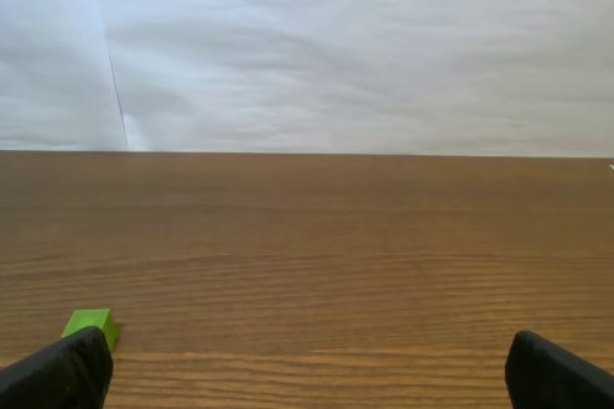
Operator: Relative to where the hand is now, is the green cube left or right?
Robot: Left
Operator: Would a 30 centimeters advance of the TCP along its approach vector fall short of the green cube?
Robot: No
